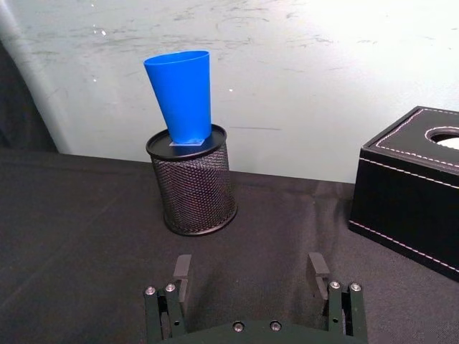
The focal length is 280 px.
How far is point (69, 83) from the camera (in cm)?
81.9
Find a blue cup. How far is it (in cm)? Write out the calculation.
Location: (183, 95)
Edge pixels: (157, 100), (210, 97)
Span in the image = sqrt((210 - 157)**2 + (100 - 97)**2) = 53 px
Real span ~ 5.1 cm
Distance = focal length * real span / span in the image = 280 * 5.1 / 53 = 26.9 cm
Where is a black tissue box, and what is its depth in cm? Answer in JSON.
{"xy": [410, 188], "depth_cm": 22.3}
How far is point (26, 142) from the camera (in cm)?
80.4
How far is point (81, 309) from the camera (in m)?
0.246
